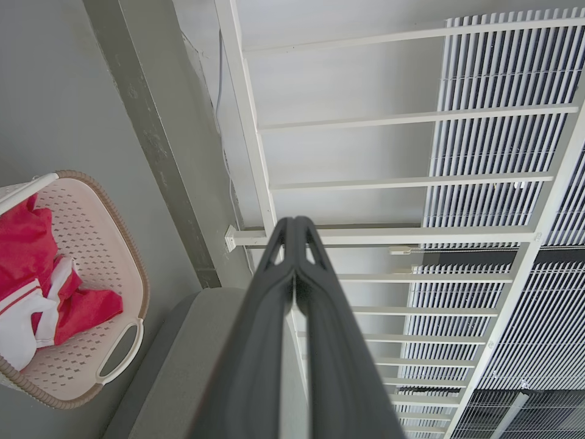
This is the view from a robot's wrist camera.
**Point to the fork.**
No fork in view.

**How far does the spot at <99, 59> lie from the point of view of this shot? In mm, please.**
About 566 millimetres.

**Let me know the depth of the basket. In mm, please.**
About 434 millimetres.

